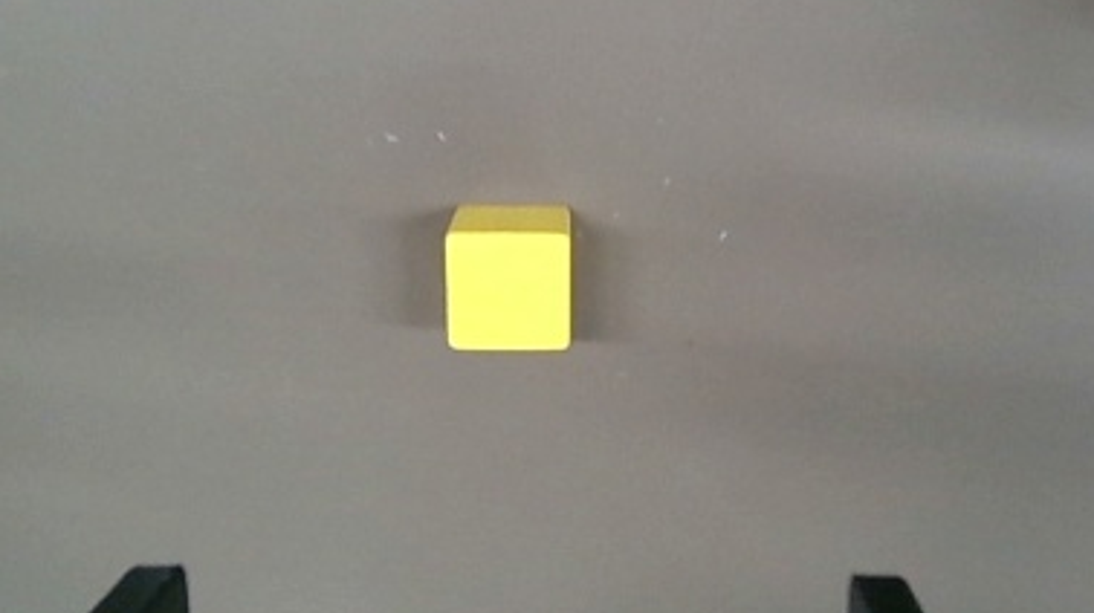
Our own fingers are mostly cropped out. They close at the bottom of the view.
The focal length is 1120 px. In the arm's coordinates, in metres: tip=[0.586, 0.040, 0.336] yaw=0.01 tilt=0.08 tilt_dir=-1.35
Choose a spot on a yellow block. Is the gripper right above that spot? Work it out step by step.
Yellow block: pixel (510, 250)
Spot straight below the gripper: (558, 187)
Offset right in the image ~ -0.019 m
Offset up in the image ~ -0.016 m
Image right, in the arm's axes = (cos(yaw), sin(yaw)) = (cos(0.01), sin(0.01)) = (1.000, 0.010)
Image up, in the arm's axes = (-sin(yaw), cos(yaw)) = (-0.010, 1.000)
Move = offset right * image right + offset up * image up = -0.019 * (1.000, 0.010) + (-0.016) * (-0.010, 1.000) = (-0.019, -0.016) m
Goal = tip + move = (0.586, 0.040) + (-0.019, -0.016) = (0.567, 0.024) m
Distance to move = sqrt((-0.019)**2 + (-0.016)**2) = 0.025 m
Lined up (within 0.02 m)? 0.025 >= 0.02, so no
